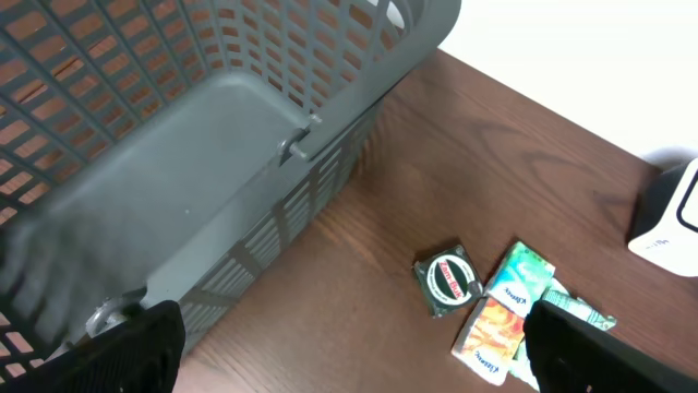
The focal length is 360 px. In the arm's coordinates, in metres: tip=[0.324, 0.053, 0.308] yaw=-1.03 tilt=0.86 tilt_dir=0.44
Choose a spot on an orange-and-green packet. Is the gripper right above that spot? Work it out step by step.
Orange-and-green packet: pixel (504, 311)
Where the gripper would land: (316, 341)
Offset right in the image ~ 0.202 m
Offset up in the image ~ 0.030 m
Image right, in the arm's axes = (cos(yaw), sin(yaw)) = (cos(-1.03), sin(-1.03)) = (0.515, -0.857)
Image up, in the arm's axes = (-sin(yaw), cos(yaw)) = (0.857, 0.515)
Move = offset right * image right + offset up * image up = 0.202 * (0.515, -0.857) + 0.030 * (0.857, 0.515) = (0.130, -0.158) m
New position = tip + move = (0.324, 0.053) + (0.130, -0.158) = (0.454, -0.105) m
Distance to move = sqrt(0.130**2 + (-0.158)**2) = 0.205 m
Lined up (within 0.02 m)? 0.205 >= 0.02, so no
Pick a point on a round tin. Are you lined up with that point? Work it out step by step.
Round tin: pixel (449, 280)
Where the gripper would land: (316, 341)
Offset right in the image ~ 0.146 m
Offset up in the image ~ 0.065 m
Image right, in the arm's axes = (cos(yaw), sin(yaw)) = (cos(-1.03), sin(-1.03)) = (0.515, -0.857)
Image up, in the arm's axes = (-sin(yaw), cos(yaw)) = (0.857, 0.515)
Move = offset right * image right + offset up * image up = 0.146 * (0.515, -0.857) + 0.065 * (0.857, 0.515) = (0.131, -0.092) m
New position = tip + move = (0.324, 0.053) + (0.131, -0.092) = (0.455, -0.039) m
Distance to move = sqrt(0.131**2 + (-0.092)**2) = 0.160 m
Lined up (within 0.02 m)? 0.160 >= 0.02, so no
